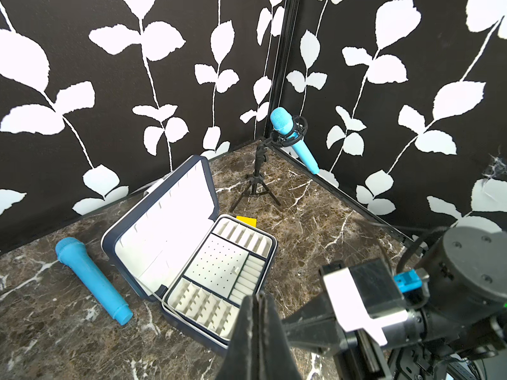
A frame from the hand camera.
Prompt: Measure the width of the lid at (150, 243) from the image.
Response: Roughly 9.2 in.

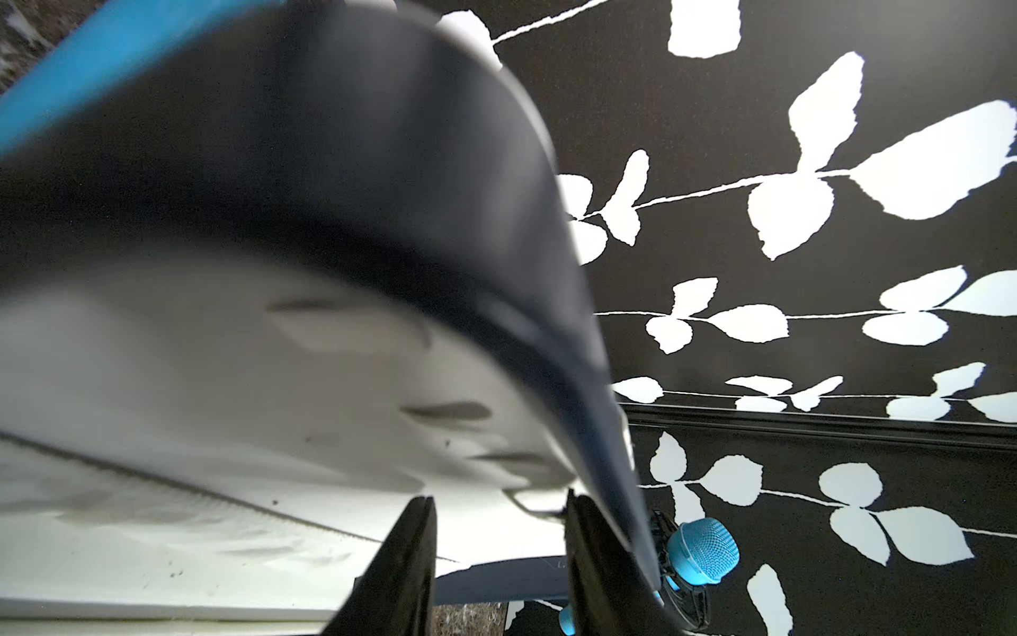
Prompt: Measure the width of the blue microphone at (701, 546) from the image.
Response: Roughly 2.4 in.

